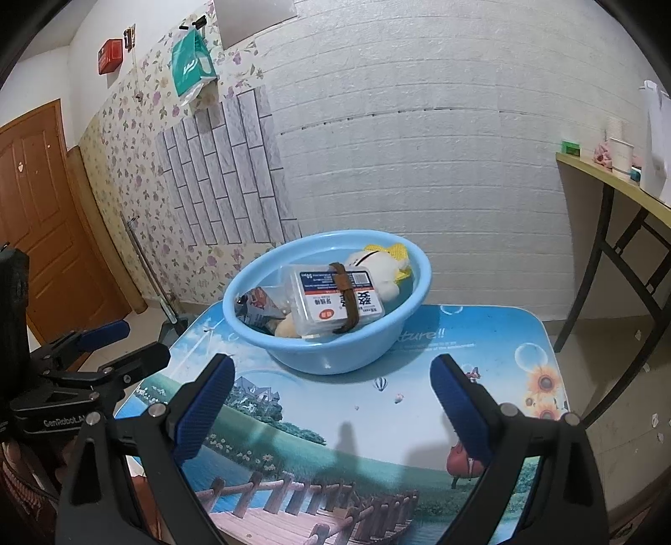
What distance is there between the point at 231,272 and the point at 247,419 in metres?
1.02

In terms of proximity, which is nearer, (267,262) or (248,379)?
(248,379)

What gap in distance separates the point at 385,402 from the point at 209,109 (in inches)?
40.79

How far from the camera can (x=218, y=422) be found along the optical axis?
0.820 ft

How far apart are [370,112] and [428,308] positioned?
586 millimetres

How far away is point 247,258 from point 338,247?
0.77 meters

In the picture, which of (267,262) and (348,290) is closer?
(348,290)

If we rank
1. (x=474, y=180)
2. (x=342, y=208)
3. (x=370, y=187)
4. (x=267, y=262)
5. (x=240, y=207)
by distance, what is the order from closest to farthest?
(x=267, y=262)
(x=474, y=180)
(x=370, y=187)
(x=342, y=208)
(x=240, y=207)

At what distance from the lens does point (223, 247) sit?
1.09 meters

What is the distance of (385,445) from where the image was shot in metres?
0.20

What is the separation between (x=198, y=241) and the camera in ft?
3.68

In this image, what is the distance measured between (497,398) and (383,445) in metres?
0.13

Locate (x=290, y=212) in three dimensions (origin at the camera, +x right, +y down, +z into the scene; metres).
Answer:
(-0.152, -0.252, 0.892)

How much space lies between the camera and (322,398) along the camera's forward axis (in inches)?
10.42

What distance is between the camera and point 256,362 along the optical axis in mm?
331

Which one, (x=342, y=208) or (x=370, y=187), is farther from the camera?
(x=342, y=208)

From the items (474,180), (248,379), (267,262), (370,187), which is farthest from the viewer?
(370,187)

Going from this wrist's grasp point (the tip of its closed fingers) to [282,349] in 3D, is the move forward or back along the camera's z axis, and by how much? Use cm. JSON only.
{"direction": "forward", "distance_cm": 8.4}

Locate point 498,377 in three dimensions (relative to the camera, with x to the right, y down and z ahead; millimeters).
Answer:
(187, 107, 234)

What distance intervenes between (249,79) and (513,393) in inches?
39.82

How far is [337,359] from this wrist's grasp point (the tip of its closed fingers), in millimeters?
128

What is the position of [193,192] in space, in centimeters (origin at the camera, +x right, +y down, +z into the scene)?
(-61.1, -39.5, 96.2)

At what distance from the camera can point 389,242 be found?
35.9cm

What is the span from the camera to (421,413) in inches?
8.88

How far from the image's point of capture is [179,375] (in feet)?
1.07

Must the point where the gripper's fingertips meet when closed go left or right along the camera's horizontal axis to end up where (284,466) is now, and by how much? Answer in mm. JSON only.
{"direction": "left", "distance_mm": 47}

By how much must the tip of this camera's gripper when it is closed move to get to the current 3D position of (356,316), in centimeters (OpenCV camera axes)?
(1.8, -1.0, 7.3)
